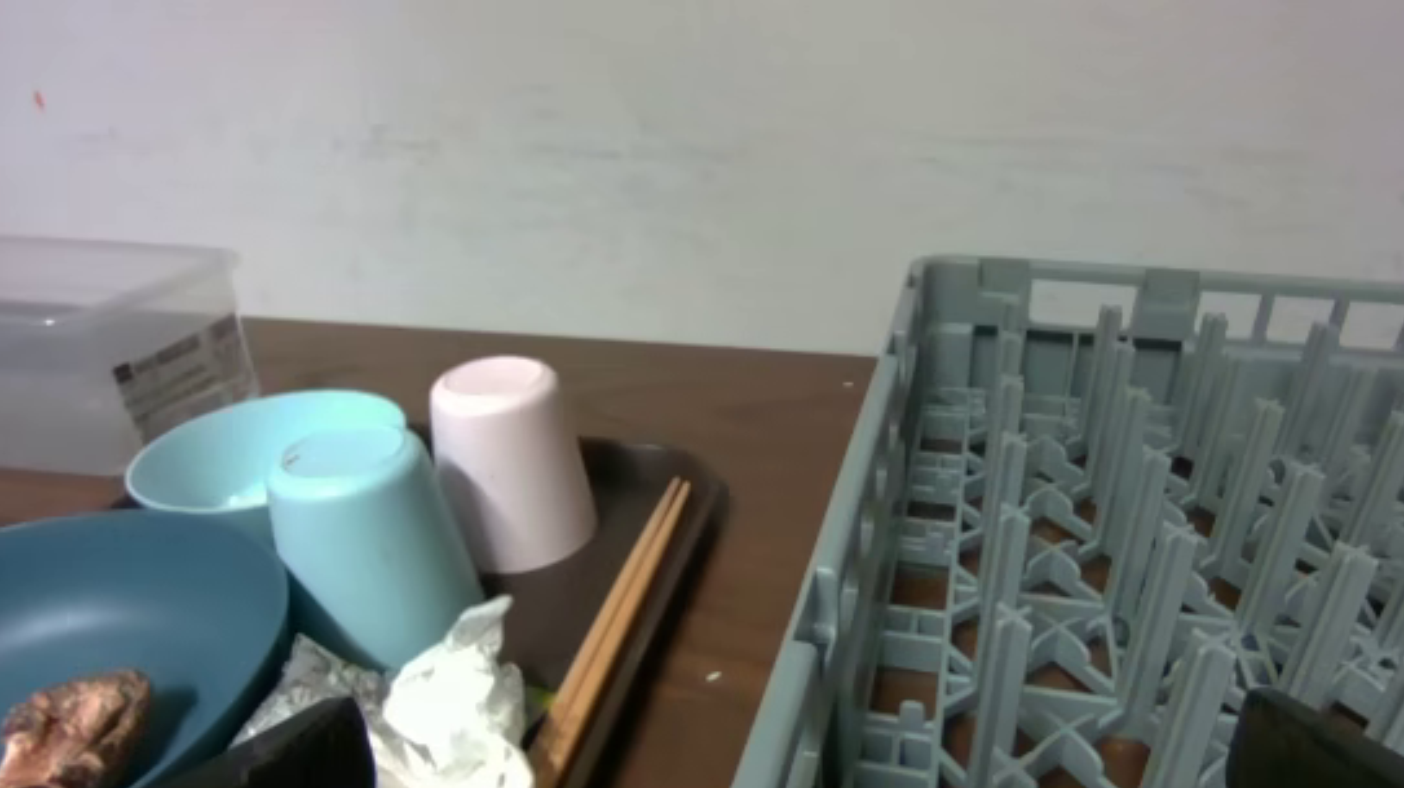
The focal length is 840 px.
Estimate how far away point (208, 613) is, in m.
0.341
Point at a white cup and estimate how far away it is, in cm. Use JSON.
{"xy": [505, 437], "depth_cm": 35.7}
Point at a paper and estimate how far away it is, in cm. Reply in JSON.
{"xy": [446, 711], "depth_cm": 27.5}
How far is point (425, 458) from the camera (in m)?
0.323
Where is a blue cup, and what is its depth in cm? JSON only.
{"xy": [373, 551], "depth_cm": 30.7}
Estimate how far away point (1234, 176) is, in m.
0.525
